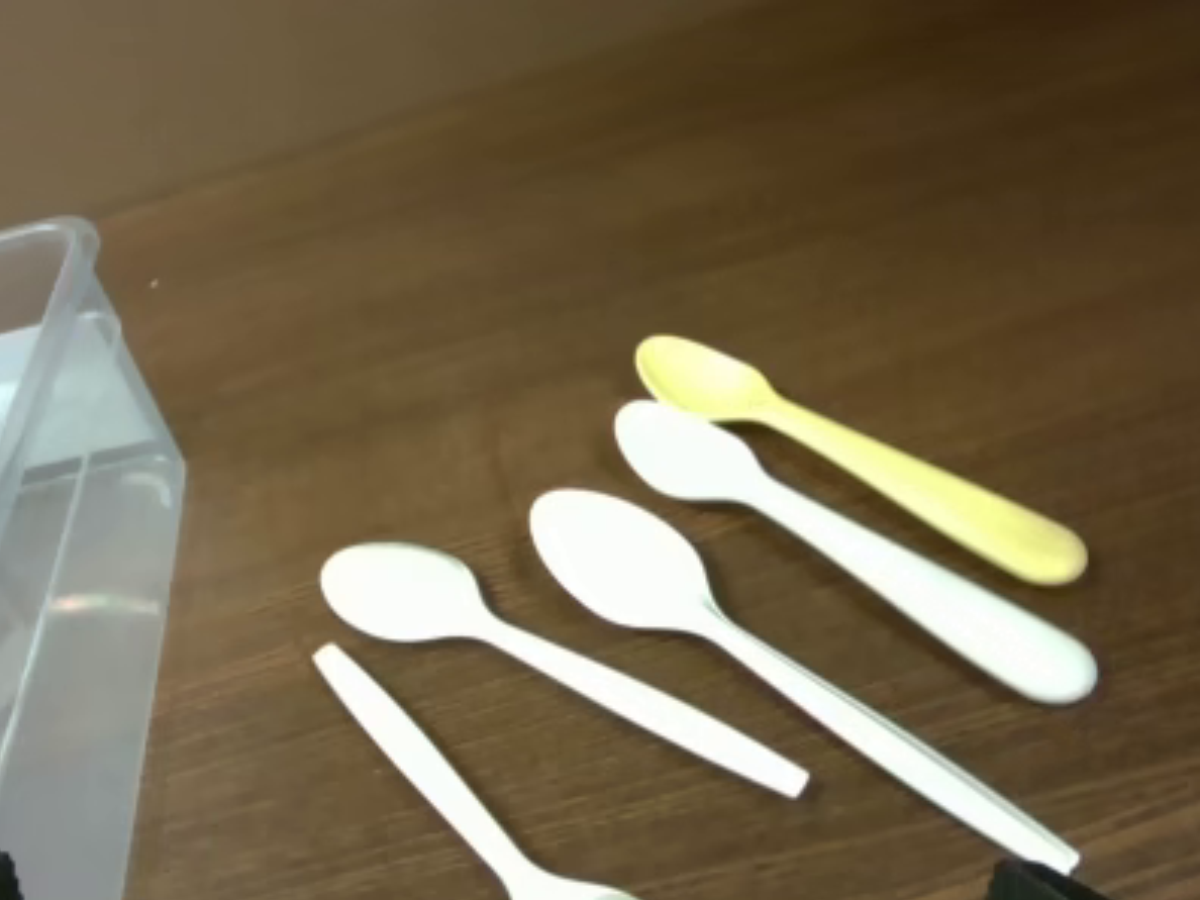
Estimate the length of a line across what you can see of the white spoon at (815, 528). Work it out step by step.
Real size ≈ 16.4 cm
Opposite edges: (615, 417), (1091, 683)
Apparent size = √((1091 - 615)² + (683 - 417)²) = 545 px
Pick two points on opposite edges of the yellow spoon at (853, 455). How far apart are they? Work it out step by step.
Real size ≈ 16.6 cm
Opposite edges: (637, 349), (1083, 569)
Apparent size = √((1083 - 637)² + (569 - 349)²) = 497 px
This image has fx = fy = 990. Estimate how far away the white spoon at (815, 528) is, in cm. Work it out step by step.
Distance from the camera = focal length × real size / apparent size = 990 × 16.4 / 545 = 29.8 cm
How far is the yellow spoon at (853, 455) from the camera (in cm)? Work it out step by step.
Distance from the camera = focal length × real size / apparent size = 990 × 16.6 / 497 = 33.1 cm
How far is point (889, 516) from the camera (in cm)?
29.3
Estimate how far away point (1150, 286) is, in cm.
34.1
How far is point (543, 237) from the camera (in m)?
0.445
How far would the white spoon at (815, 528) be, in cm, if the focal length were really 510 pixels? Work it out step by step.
Distance from the camera = focal length × real size / apparent size = 510 × 16.4 / 545 = 15.3 cm
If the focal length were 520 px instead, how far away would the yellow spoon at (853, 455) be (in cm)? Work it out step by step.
Distance from the camera = focal length × real size / apparent size = 520 × 16.6 / 497 = 17.4 cm
